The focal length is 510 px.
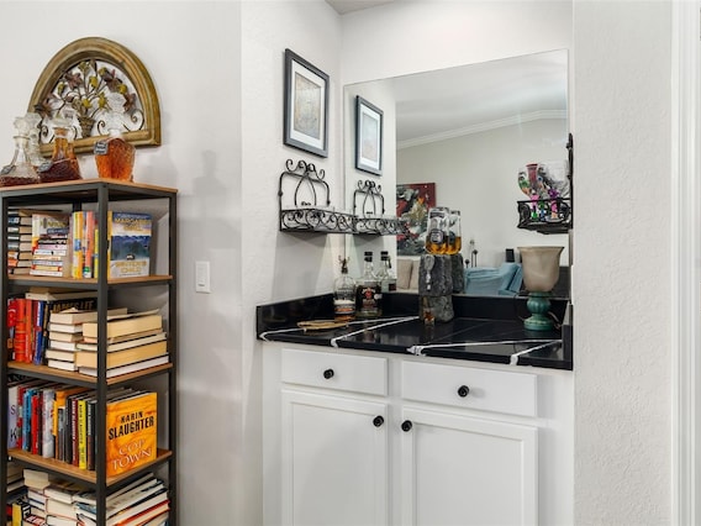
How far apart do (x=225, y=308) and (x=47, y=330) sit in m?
0.69

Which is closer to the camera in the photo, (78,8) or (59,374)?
(59,374)

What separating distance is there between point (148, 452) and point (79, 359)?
16.4 inches

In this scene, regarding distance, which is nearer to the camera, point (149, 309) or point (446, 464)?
point (446, 464)

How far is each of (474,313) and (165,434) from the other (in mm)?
1373

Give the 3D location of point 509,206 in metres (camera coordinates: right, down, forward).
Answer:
(0.68, -0.24, 2.20)

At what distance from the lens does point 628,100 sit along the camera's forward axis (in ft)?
4.36

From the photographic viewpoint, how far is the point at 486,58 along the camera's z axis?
2.23 metres

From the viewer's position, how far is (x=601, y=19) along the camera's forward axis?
1.35 meters

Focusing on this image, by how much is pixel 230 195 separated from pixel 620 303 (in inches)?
51.1

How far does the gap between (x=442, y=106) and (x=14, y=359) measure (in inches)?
81.9

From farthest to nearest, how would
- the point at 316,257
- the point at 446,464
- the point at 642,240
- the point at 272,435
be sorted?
the point at 316,257
the point at 272,435
the point at 446,464
the point at 642,240

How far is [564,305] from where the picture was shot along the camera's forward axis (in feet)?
6.89

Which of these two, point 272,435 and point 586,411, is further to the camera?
point 272,435

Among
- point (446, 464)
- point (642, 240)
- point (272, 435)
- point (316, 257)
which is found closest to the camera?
point (642, 240)

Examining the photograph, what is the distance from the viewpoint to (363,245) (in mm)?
2546

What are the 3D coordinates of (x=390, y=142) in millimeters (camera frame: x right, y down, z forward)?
(192, -576, 2462)

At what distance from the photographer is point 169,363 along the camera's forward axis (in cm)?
194

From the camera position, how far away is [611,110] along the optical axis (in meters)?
1.35

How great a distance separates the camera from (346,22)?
8.22ft

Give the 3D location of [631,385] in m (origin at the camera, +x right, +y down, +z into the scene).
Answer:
(0.73, 0.32, 1.34)

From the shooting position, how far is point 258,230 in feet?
6.39

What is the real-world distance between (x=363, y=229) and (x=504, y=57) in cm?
95
